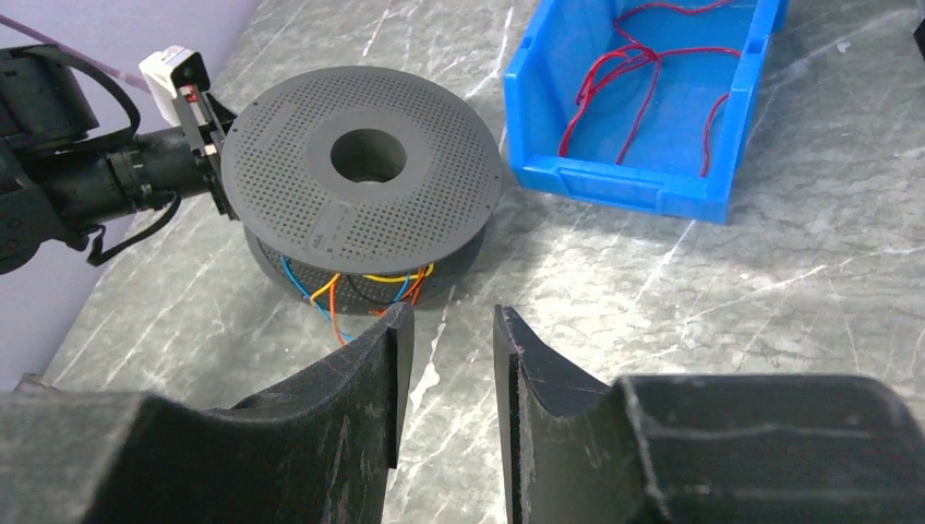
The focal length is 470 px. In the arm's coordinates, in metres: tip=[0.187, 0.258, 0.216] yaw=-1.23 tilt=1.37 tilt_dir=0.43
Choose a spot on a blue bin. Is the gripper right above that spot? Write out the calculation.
Blue bin: at (611, 180)
Spot straight below the gripper: (580, 419)
Gap right in the image: about 0.047 m
Gap up in the image: about 0.145 m
Image right, in the arm's axes = (cos(yaw), sin(yaw)) = (cos(-1.23), sin(-1.23)) = (0.334, -0.942)
Image up, in the arm's axes = (-sin(yaw), cos(yaw)) = (0.942, 0.334)
Move = gap right * image right + gap up * image up = 0.047 * (0.334, -0.942) + 0.145 * (0.942, 0.334) = (0.152, 0.004) m
Target = tip + move = (0.187, 0.258) + (0.152, 0.004) = (0.339, 0.262) m
Distance to move = sqrt(0.152^2 + 0.004^2) = 0.152 m
Lined up (within 0.02 m)? 0.152 >= 0.02, so no
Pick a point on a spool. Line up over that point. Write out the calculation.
Spool: at (364, 164)
Spot straight below the gripper: (580, 419)
Gap right in the image: about -0.135 m
Gap up in the image: about 0.189 m
Image right, in the arm's axes = (cos(yaw), sin(yaw)) = (cos(-1.23), sin(-1.23)) = (0.334, -0.942)
Image up, in the arm's axes = (-sin(yaw), cos(yaw)) = (0.942, 0.334)
Move = gap right * image right + gap up * image up = -0.135 * (0.334, -0.942) + 0.189 * (0.942, 0.334) = (0.133, 0.190) m
Target = tip + move = (0.187, 0.258) + (0.133, 0.190) = (0.320, 0.448) m
Distance to move = sqrt(0.133^2 + 0.190^2) = 0.232 m
Lined up to begin with (within 0.02 m)? 0.232 >= 0.02, so no
